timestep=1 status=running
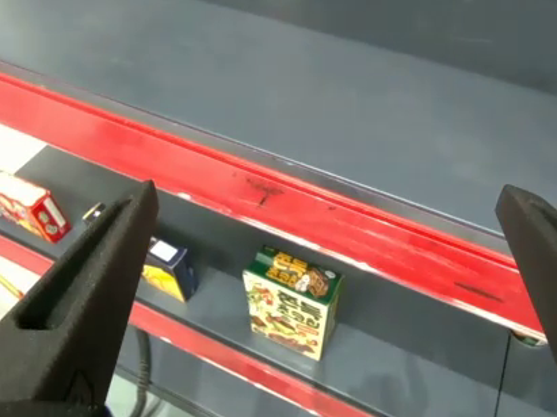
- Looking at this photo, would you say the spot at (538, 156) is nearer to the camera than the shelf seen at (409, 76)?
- yep
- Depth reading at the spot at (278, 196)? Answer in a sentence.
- That's 28.3 cm.
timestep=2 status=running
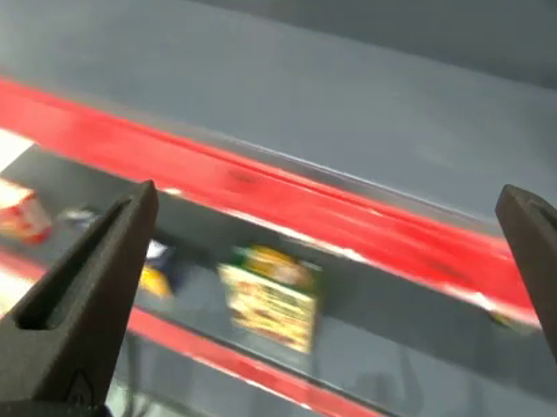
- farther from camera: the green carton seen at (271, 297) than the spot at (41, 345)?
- yep
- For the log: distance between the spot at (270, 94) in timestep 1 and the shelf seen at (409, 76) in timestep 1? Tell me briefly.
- Approximately 10.6 cm.
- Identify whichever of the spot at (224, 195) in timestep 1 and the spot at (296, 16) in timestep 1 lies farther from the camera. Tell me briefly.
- Looks like the spot at (296, 16) in timestep 1.
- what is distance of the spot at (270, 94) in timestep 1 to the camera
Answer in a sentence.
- I'd say 32.0 cm.
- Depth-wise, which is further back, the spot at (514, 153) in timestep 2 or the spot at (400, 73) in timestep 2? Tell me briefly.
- Looks like the spot at (400, 73) in timestep 2.
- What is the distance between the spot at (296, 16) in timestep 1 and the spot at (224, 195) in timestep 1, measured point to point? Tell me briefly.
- 17.9 cm
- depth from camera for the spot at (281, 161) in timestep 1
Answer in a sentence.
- I'd estimate 28.0 cm.
